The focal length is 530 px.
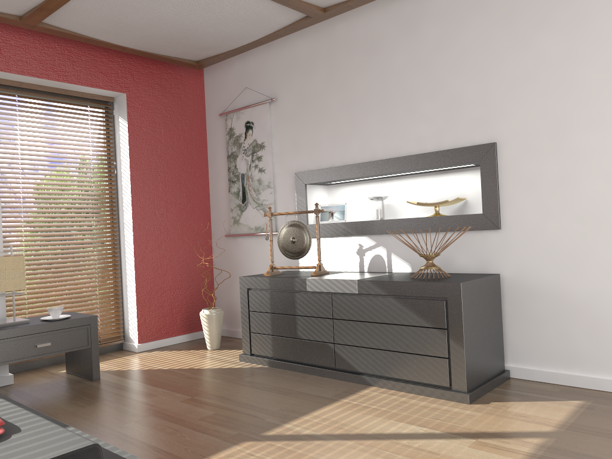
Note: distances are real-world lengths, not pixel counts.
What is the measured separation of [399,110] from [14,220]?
2.83m

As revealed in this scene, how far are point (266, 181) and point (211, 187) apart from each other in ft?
2.45

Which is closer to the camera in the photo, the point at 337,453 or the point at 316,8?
the point at 337,453

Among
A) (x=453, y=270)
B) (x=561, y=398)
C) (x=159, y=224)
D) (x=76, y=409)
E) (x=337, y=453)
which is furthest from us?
(x=159, y=224)

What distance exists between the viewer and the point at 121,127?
437cm

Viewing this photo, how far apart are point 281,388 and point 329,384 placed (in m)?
0.28

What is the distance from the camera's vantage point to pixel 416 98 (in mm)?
3446

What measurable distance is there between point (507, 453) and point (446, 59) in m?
2.29

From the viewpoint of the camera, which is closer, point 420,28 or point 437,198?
point 420,28

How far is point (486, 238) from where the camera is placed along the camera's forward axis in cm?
316

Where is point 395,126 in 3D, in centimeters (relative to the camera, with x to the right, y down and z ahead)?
(60, -69, 356)

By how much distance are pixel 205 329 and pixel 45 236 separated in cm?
139

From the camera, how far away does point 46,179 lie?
13.0 ft

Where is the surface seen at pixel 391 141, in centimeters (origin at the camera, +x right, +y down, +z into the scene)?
(58, -59, 358)

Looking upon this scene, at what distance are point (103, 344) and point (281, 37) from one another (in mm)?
2777

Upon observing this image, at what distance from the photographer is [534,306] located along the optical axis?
118 inches

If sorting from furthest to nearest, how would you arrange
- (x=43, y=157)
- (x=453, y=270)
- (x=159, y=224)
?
(x=159, y=224) > (x=43, y=157) > (x=453, y=270)

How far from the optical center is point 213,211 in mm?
4876

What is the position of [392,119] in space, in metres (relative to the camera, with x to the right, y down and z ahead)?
(0.59, -0.74, 3.57)

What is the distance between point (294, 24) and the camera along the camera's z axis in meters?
3.73

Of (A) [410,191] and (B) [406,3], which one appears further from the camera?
(A) [410,191]

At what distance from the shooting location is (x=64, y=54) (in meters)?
3.95

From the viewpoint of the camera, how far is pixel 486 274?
10.1 feet
